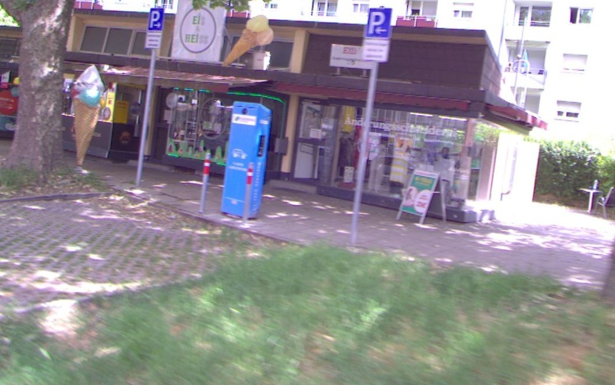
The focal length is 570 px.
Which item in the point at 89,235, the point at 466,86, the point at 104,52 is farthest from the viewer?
the point at 104,52

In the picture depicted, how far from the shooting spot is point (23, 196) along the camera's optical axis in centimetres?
980

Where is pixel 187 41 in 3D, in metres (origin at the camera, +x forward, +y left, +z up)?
(14.71, 2.98, 3.67)

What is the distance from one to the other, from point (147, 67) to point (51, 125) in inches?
184

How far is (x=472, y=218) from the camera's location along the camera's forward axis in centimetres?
1158

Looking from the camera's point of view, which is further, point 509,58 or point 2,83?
point 509,58

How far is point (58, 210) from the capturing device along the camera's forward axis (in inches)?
357

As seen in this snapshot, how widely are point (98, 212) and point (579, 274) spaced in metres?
7.11

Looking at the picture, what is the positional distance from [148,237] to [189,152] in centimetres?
736

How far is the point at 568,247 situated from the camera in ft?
31.9

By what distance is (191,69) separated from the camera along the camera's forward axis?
14311mm

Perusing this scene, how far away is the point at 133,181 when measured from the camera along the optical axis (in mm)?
11876

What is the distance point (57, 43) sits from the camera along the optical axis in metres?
10.7

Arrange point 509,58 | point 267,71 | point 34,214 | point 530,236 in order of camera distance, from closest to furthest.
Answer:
point 34,214 < point 530,236 < point 267,71 < point 509,58

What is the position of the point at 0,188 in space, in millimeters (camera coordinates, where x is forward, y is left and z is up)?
(9872, 4929, 77)

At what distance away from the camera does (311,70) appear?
1417 centimetres

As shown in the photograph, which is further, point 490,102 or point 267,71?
point 267,71

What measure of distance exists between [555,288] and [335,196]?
7854 mm

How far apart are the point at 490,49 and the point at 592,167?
952cm

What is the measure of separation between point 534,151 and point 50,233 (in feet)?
47.1

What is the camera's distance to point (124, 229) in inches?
327

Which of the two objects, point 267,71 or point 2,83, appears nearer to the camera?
point 267,71

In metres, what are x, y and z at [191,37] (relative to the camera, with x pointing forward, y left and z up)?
(14.69, 2.88, 3.75)
